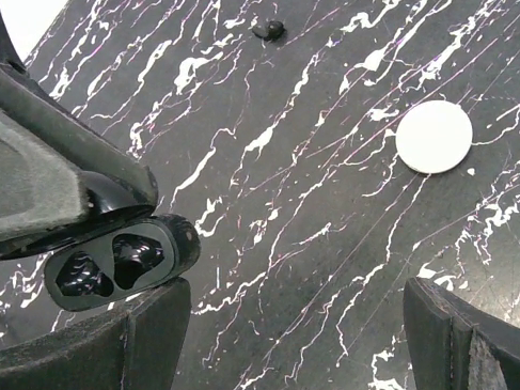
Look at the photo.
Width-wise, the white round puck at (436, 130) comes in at 5cm.
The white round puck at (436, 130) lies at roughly 27cm from the camera.
